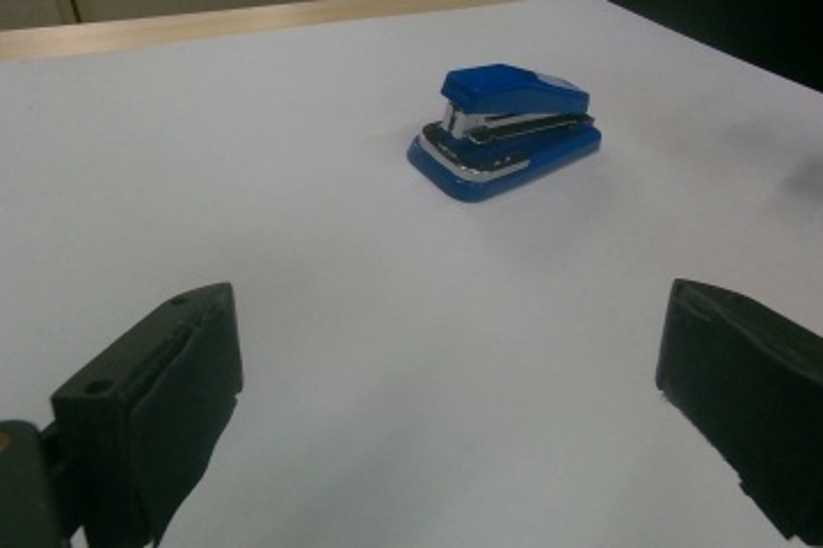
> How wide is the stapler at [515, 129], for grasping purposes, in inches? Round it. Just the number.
3
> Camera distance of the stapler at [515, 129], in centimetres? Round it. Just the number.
28
